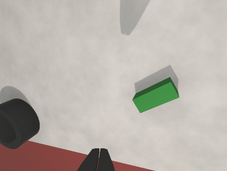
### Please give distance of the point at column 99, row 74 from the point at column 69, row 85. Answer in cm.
Looks like 6.9 cm.

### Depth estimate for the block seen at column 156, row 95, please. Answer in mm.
187 mm.

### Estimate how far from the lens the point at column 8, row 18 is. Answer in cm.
The camera is 26.7 cm from the point at column 8, row 18.

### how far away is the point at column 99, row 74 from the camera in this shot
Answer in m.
Roughly 0.236 m from the viewpoint.

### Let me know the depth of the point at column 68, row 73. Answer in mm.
Somewhere near 258 mm.

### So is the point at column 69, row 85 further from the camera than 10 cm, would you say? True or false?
True

